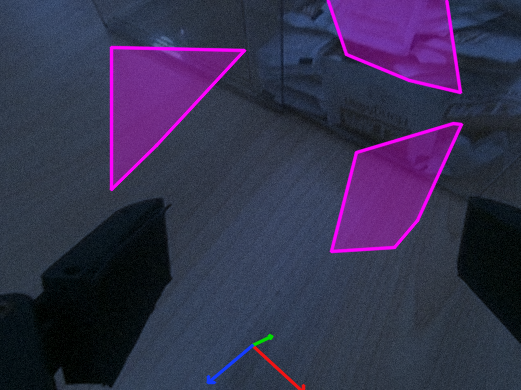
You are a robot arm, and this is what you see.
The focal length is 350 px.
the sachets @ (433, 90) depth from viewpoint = 16 cm
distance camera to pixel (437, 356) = 16 cm
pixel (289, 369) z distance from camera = 16 cm
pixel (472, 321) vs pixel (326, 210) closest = pixel (472, 321)
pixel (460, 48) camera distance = 18 cm
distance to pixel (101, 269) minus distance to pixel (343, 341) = -10 cm
